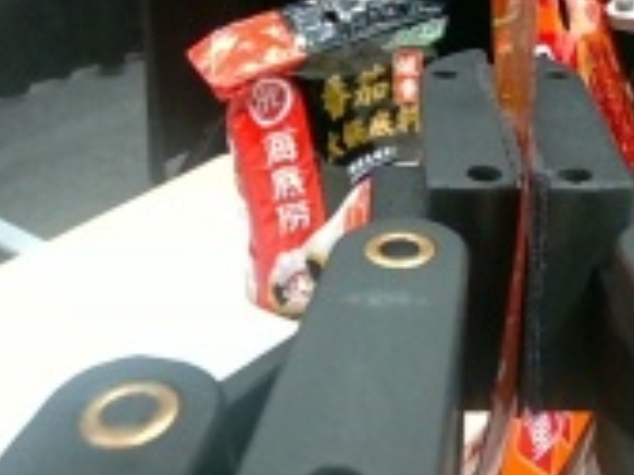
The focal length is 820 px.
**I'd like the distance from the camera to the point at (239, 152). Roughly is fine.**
about 43 cm

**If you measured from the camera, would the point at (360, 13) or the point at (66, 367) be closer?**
the point at (360, 13)

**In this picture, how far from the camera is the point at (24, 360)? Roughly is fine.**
about 52 cm

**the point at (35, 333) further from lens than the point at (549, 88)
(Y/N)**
Y

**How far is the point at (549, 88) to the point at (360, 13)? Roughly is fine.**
about 34 cm

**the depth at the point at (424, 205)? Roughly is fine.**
about 9 cm

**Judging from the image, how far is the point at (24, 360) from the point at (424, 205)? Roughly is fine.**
about 47 cm

